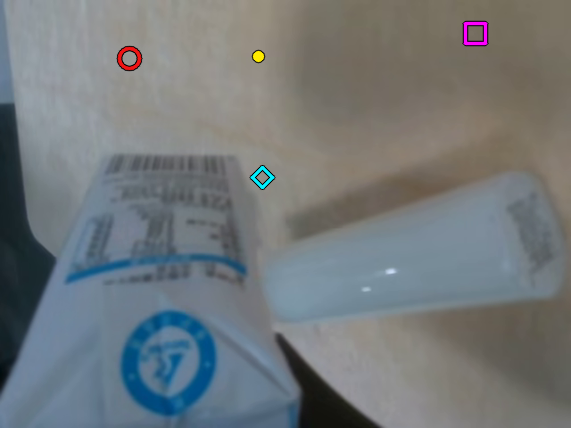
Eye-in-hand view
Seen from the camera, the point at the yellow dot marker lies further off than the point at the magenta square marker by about 3.0 inches.
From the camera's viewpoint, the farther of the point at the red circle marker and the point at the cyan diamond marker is the point at the red circle marker.
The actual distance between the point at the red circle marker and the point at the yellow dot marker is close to 4.6 inches.
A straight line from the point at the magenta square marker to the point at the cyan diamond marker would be 5.1 inches long.
